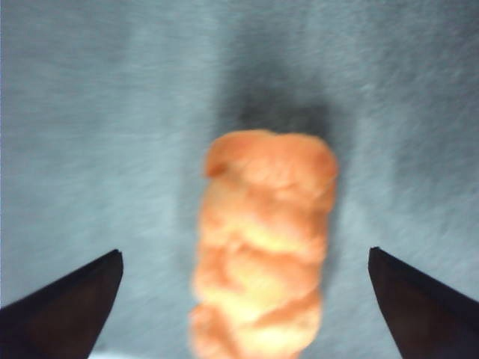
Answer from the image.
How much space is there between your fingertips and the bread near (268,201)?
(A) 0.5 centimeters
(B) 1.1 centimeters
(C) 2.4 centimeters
(C) 2.4 centimeters

